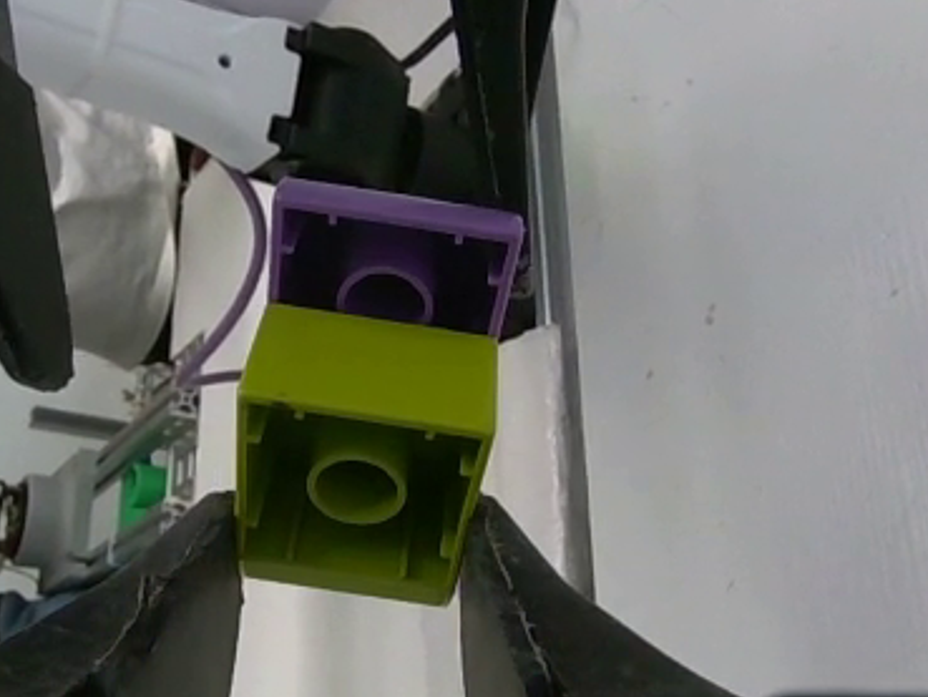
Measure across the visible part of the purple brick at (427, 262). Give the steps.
Actual span ≈ 3.1 cm
Edges: (273, 239), (514, 275)
Span in the image = √((514 - 273)² + (275 - 239)²) = 244 px
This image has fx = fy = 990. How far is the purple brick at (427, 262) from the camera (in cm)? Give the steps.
Distance = focal length · actual span / span in the image = 990 · 3.1 / 244 = 12.6 cm
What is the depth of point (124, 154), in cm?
134.3
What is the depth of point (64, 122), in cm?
130.2
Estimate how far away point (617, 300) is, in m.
0.47
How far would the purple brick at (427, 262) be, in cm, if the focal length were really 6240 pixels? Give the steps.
Distance = focal length · actual span / span in the image = 6240 · 3.1 / 244 = 79.3 cm
